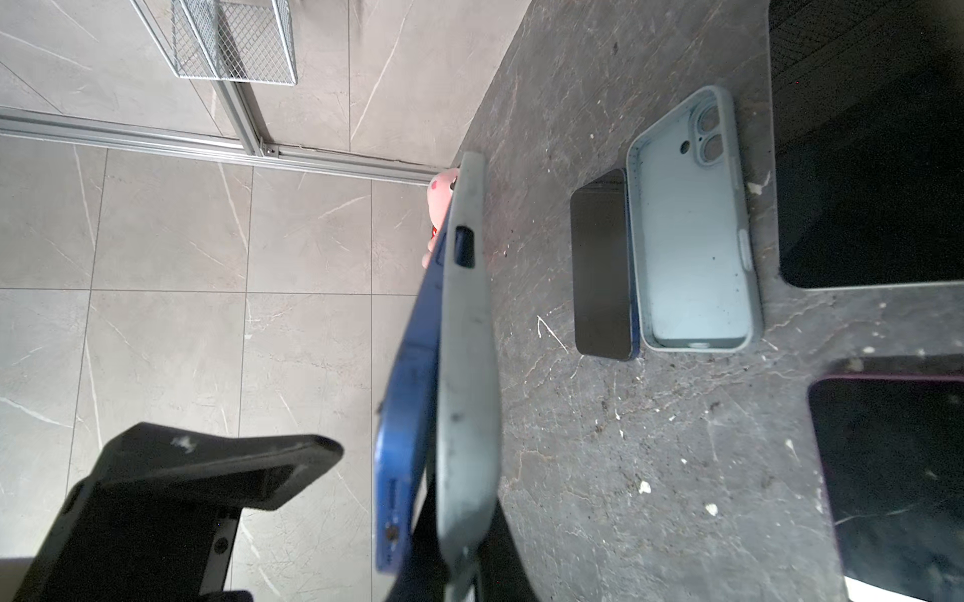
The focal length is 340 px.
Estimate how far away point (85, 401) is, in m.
0.60
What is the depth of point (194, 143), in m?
0.69
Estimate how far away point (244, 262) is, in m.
0.71
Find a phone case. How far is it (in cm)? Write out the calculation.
Position in the image: (698, 297)
Endpoints: (674, 108), (704, 351)
Span in pixels = √((704 − 674)² + (351 − 108)²) = 245 px
Real span ≈ 15.4 cm
Depth = focal length × real span / span in pixels = 340 × 15.4 / 245 = 21.4 cm
